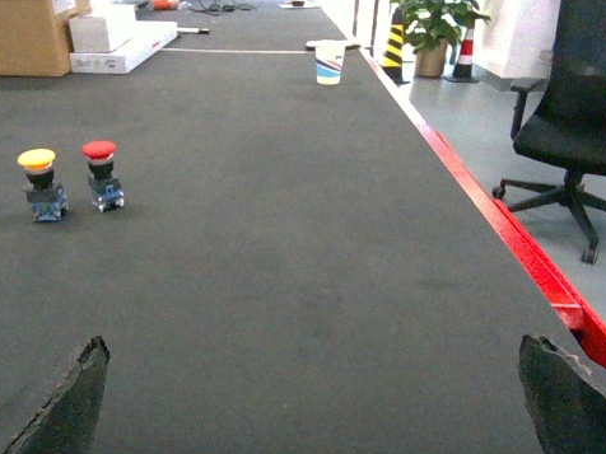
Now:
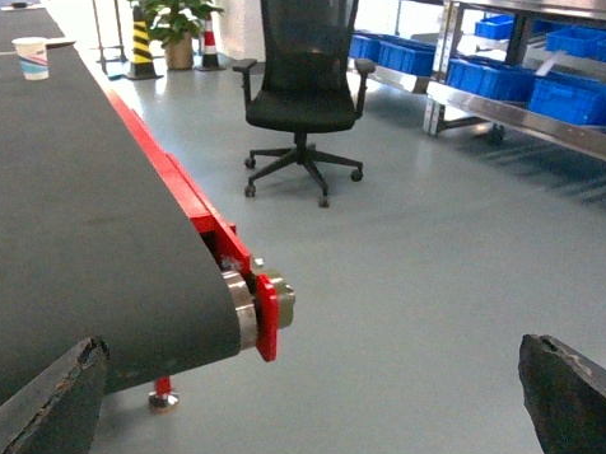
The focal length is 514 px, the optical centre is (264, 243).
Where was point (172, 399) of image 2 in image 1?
hidden
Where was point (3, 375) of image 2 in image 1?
out of view
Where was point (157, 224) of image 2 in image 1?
[508, 304]
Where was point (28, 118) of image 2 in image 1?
[327, 129]
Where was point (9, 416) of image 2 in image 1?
on the gripper
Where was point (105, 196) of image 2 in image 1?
[430, 246]
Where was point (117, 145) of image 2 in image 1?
[430, 178]
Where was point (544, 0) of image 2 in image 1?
out of view
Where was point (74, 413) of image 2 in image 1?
on the gripper
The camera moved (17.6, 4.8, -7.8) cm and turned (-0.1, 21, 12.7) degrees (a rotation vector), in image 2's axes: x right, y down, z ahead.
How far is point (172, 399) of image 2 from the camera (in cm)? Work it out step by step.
Same point in image 1: hidden, so can't triangulate
Estimated depth ≈ 138.9 cm
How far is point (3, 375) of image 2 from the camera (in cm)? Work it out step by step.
Same point in image 1: out of view, so can't triangulate
Estimated depth ≈ 41.9 cm
